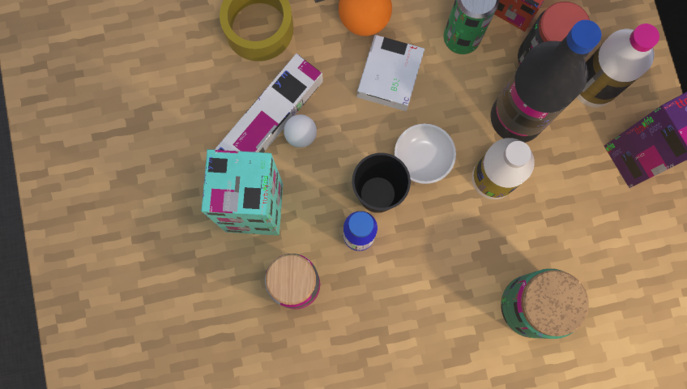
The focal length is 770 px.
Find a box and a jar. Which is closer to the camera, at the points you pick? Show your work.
Box: pixel (390, 72), depth: about 104.3 cm
Jar: pixel (292, 281), depth: about 90.6 cm
Depths: 90.6 < 104.3
Closer to the camera: jar
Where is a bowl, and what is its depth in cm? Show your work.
Pixel: (426, 152)
Edge pixels: (409, 127), (443, 176)
Apparent size = sqrt((443 - 409)^2 + (176 - 127)^2) = 60 px
True size: about 8.1 cm
Depth = focal length * true size / apparent size = 770 * 8.1 / 60 = 104.0 cm
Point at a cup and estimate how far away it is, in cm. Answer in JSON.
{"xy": [381, 181], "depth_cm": 104.2}
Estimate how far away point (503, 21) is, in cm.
108.7
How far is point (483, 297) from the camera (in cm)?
101.9
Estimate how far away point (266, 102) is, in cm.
102.5
